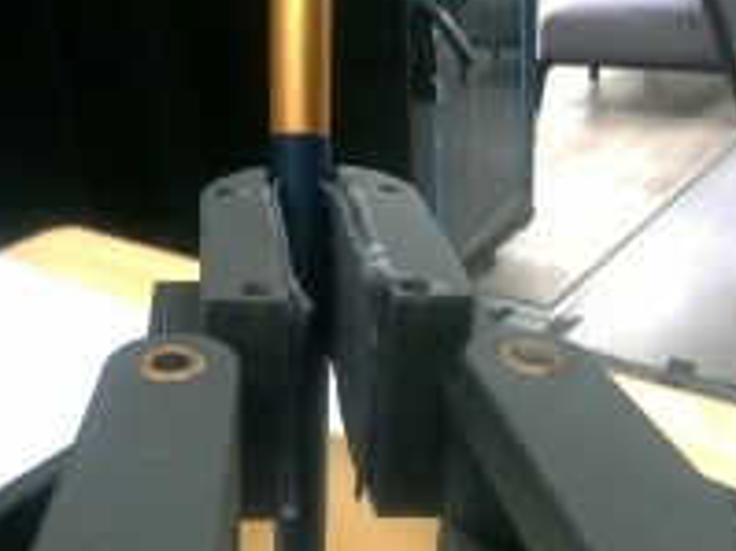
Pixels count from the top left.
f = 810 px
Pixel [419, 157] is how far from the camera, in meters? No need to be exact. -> 1.58 m
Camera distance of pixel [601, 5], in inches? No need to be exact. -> 124 in
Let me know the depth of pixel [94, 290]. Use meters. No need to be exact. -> 0.55 m
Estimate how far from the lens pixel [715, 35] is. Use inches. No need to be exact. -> 119 in
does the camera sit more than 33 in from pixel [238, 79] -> yes
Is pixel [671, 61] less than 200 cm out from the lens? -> no
